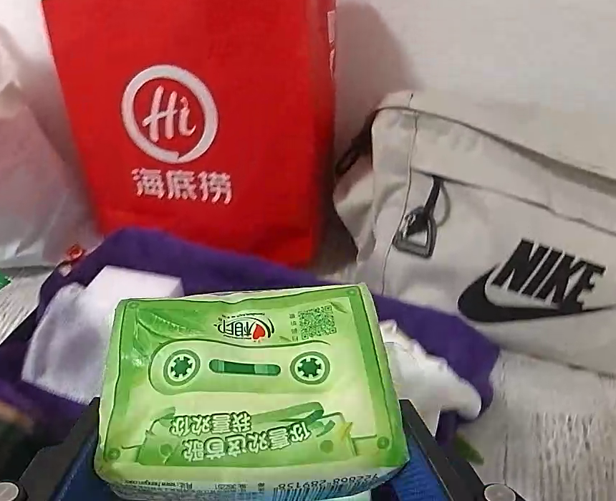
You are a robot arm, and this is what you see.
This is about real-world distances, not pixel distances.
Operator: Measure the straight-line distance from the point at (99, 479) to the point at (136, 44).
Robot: My estimate is 31.3 centimeters.
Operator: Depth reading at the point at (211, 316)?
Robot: Approximately 11.6 centimeters.
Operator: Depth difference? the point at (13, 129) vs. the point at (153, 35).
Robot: Depth difference is 5.5 centimeters.
